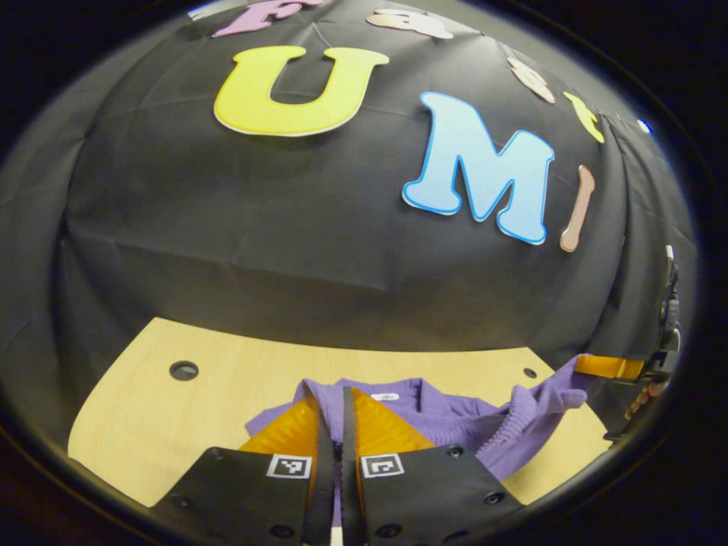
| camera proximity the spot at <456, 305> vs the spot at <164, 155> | spot at <164, 155> |
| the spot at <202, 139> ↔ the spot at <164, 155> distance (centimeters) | 10.7 |
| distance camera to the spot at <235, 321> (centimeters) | 49.3 |
